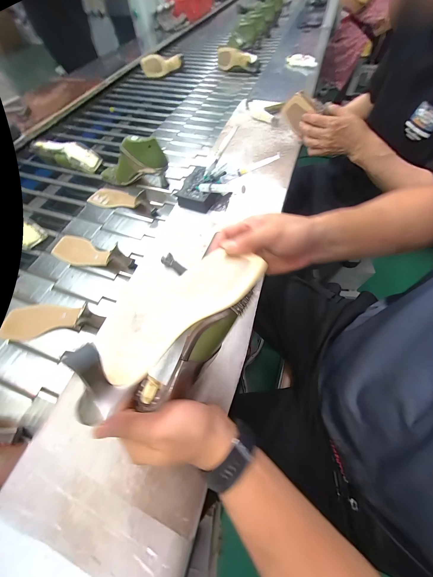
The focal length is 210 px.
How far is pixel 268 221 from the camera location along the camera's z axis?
25.4 cm

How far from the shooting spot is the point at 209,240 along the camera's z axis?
446mm

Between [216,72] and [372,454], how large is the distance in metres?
1.628

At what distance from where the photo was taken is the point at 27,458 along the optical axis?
0.276m

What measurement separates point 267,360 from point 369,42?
2062 mm

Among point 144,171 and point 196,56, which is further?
point 196,56

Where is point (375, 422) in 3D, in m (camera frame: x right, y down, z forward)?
(0.189, 0.160, 0.245)

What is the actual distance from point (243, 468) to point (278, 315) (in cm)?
37.2

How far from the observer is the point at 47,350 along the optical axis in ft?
1.328

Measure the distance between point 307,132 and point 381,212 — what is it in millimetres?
373

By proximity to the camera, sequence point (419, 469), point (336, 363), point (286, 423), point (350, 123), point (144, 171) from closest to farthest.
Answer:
point (419, 469), point (336, 363), point (286, 423), point (350, 123), point (144, 171)

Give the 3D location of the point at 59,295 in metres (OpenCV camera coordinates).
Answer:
(-0.350, 0.015, 0.459)

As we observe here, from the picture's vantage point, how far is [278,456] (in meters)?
0.387

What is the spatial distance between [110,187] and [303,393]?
77.8 cm

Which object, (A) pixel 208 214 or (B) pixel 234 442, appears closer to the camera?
(B) pixel 234 442

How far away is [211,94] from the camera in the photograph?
3.209ft

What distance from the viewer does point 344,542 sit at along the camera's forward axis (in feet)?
0.661

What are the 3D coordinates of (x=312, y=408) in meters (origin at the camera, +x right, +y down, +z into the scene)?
(0.204, 0.257, 0.439)

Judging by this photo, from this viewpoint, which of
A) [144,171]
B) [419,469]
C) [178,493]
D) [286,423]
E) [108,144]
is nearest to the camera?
[419,469]

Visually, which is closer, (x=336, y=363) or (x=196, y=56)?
(x=336, y=363)

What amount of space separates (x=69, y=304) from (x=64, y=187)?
1.465 ft

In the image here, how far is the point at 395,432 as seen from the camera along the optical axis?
0.216 meters

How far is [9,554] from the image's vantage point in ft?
0.755
